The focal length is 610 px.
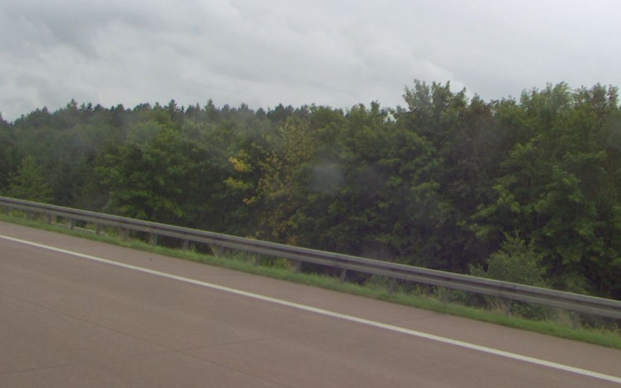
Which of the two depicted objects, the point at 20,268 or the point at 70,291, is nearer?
the point at 70,291

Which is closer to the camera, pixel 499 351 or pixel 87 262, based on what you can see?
pixel 499 351

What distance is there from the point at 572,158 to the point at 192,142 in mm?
34525

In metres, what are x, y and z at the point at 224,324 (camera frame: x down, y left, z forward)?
(1.63, 1.10, 7.97)

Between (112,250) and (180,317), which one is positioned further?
(112,250)

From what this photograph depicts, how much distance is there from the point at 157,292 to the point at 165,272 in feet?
9.27

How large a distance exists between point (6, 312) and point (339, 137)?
49.3 meters

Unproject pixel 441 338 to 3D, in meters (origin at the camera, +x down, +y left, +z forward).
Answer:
(2.06, -1.95, 8.83)

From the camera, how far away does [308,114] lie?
5016 centimetres

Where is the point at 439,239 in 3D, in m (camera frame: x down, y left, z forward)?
(3.01, -8.93, 41.43)

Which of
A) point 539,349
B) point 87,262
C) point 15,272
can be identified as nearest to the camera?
point 539,349

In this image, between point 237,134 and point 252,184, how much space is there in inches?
464

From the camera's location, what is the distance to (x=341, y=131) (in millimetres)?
50979

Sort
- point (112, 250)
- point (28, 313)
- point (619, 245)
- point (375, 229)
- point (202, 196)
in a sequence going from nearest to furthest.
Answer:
point (28, 313) → point (112, 250) → point (619, 245) → point (375, 229) → point (202, 196)

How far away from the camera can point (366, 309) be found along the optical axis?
11.1 metres

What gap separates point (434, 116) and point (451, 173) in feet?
21.3

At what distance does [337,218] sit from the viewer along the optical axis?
51504mm

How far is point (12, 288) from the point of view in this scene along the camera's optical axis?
8.77m

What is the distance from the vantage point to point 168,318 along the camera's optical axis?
7997 mm

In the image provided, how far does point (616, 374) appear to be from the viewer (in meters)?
7.56

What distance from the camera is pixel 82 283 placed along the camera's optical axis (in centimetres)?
1003

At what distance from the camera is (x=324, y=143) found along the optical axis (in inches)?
2031

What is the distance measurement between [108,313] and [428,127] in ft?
137
